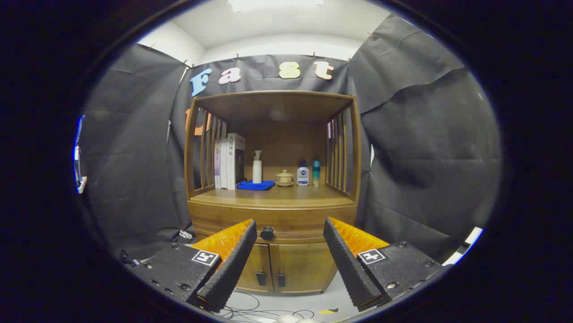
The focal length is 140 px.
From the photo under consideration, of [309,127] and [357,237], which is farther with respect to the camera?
[309,127]

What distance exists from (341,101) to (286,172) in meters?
0.446

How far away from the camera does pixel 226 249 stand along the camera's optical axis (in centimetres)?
7.4

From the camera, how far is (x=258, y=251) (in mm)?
368

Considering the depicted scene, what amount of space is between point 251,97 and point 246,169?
1.436 feet

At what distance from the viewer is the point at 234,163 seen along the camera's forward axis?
0.586 metres

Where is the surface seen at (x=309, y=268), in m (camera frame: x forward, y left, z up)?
(0.373, -0.066, -0.429)

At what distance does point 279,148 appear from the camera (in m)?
0.745

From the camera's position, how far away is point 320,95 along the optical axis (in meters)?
0.424

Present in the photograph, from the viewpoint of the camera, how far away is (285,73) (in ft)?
2.492

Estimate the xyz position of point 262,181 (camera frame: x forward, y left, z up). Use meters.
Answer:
(0.732, 0.147, -0.106)

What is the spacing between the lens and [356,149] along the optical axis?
1.337 feet

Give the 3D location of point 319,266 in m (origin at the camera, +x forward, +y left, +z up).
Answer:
(0.374, -0.102, -0.416)

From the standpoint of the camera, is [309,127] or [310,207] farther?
[309,127]

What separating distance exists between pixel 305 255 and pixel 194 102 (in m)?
0.709

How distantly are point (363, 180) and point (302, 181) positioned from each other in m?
0.447

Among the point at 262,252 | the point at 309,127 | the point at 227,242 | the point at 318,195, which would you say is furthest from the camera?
the point at 309,127

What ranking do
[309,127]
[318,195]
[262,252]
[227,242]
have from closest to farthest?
[227,242]
[262,252]
[318,195]
[309,127]

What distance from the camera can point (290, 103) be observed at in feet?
1.642

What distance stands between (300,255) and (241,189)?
1.283ft

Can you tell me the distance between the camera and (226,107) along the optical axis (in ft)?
1.635

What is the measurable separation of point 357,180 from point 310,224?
206mm
